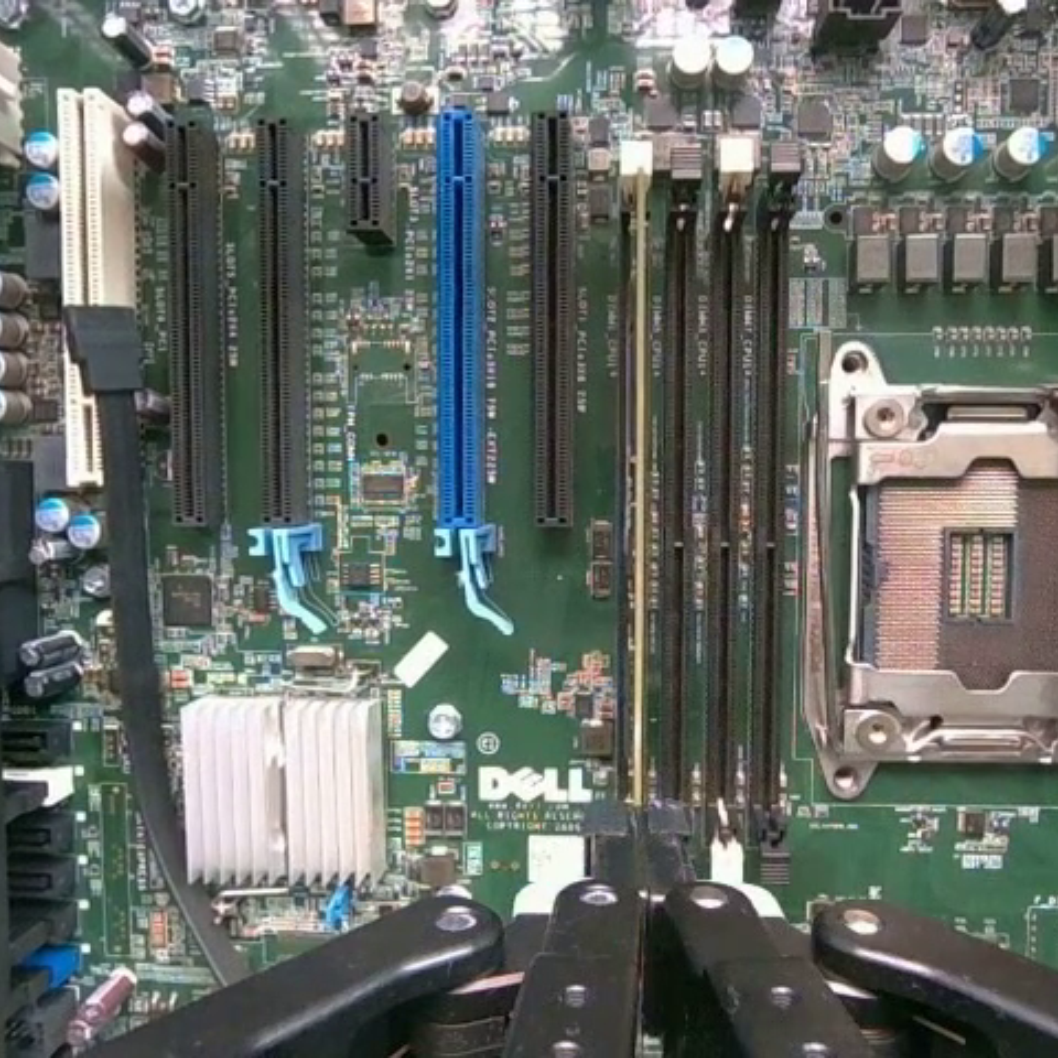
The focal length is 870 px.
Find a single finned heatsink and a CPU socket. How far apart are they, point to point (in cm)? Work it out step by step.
Single finned heatsink: pixel (283, 787), depth ≈ 20.1 cm
CPU socket: pixel (979, 580), depth ≈ 19.5 cm
Offset across the image ≈ 16.6 cm
Depth offset = 20.1 - 19.5 = 0.6 cm
Total distance = √(offset across the image² + depth offset²) = √(16.6² + 0.6²) = 16.6 cm
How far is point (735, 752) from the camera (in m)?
0.199
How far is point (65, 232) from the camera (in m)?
0.187
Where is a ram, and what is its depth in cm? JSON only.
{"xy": [638, 483], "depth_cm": 16.9}
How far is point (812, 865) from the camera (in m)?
0.203
